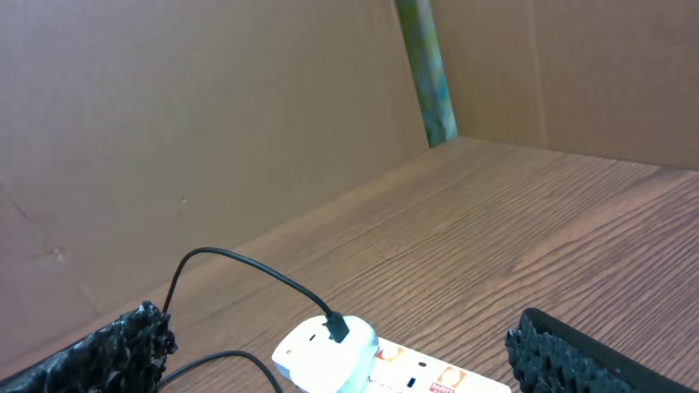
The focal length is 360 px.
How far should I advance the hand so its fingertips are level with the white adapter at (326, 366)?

Roughly 11.5 centimetres.

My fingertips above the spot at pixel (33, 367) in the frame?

Yes.

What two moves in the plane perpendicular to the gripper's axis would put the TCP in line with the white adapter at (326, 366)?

1.6 centimetres left, then 15.5 centimetres down.

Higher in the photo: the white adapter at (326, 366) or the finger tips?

The finger tips.

